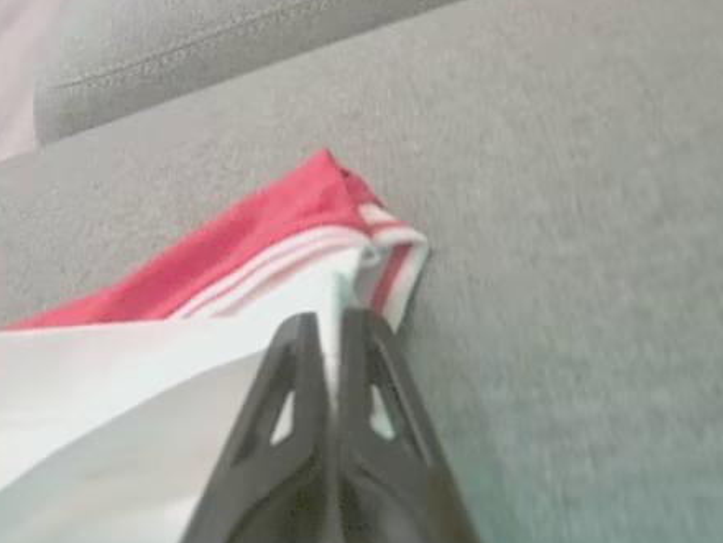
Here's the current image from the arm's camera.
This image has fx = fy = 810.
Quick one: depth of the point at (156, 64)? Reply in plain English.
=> Roughly 48.8 cm from the viewpoint.
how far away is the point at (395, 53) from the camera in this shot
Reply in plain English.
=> The point at (395, 53) sits about 29.1 cm away.
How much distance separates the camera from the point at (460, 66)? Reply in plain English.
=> Maybe 26.3 cm.
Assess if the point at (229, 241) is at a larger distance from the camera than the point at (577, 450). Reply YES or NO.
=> YES
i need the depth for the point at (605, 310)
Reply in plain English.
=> The depth is 16.5 cm.
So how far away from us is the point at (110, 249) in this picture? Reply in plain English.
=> Roughly 24.2 cm from the viewpoint.
